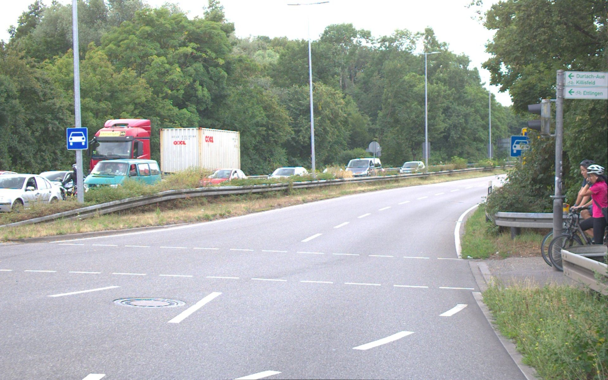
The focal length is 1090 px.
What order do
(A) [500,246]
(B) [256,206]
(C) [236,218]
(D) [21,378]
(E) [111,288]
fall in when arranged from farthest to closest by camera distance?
(B) [256,206] → (C) [236,218] → (A) [500,246] → (E) [111,288] → (D) [21,378]

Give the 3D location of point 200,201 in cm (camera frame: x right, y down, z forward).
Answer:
(-356, 52, 3812)

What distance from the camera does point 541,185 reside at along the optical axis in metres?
27.0

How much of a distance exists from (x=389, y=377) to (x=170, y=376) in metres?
1.72

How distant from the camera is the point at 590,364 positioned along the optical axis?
314 inches

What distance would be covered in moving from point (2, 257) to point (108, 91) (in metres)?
56.7

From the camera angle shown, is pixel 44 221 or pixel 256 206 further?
pixel 256 206

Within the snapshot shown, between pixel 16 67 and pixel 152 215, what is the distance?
33.0 metres

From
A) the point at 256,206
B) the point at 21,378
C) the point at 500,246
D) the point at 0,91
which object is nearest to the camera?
the point at 21,378

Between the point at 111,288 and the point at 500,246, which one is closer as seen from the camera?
the point at 111,288

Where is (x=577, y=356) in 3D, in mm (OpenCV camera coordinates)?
(2030, 1245, 7988)

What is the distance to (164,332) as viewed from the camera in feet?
35.1

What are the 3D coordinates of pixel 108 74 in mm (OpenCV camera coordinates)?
(-13832, -7917, 77516)

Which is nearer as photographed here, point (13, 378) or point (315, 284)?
point (13, 378)

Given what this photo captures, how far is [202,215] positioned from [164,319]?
21.1 m

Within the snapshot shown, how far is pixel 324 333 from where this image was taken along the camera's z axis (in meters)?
10.8

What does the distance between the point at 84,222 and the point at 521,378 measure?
20515 mm

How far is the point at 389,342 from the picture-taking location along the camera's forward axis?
1034 cm

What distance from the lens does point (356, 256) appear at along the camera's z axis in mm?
21062

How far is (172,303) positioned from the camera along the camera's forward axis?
42.6 feet

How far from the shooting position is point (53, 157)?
64.4m

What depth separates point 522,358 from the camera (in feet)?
31.4

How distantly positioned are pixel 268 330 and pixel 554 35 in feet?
45.7
